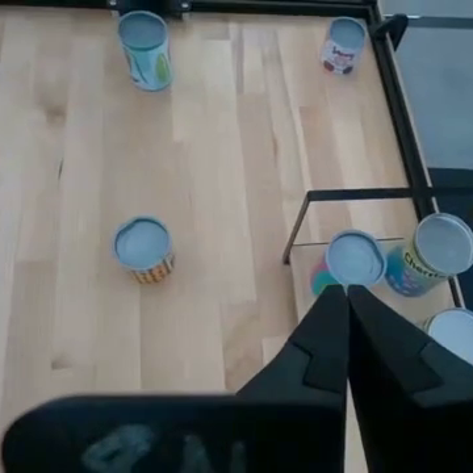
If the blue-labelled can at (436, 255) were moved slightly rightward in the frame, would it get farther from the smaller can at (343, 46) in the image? Yes
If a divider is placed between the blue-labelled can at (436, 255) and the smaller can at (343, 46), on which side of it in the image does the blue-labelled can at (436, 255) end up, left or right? Right
